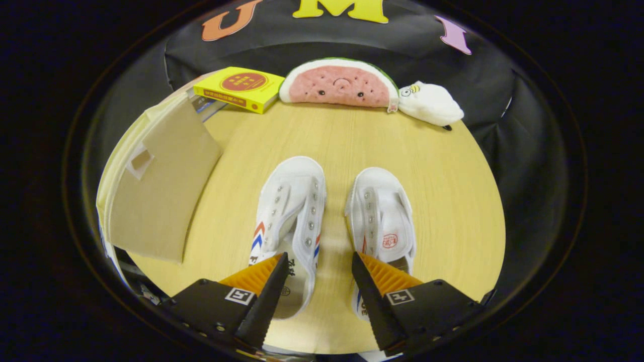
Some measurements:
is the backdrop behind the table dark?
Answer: Yes, it's black
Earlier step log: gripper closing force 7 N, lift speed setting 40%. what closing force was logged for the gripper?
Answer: 7 N
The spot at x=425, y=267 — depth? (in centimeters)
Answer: 18.2
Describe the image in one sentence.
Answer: Two grippers reach toward a pair of white sneakers on a light wood table, with a watermelon plush, a yellow box-like item and a white item along the back and a beige box-like object on the left.
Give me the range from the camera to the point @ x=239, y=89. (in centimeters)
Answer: 31.1
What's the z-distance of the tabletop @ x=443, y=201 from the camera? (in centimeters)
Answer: 24.0
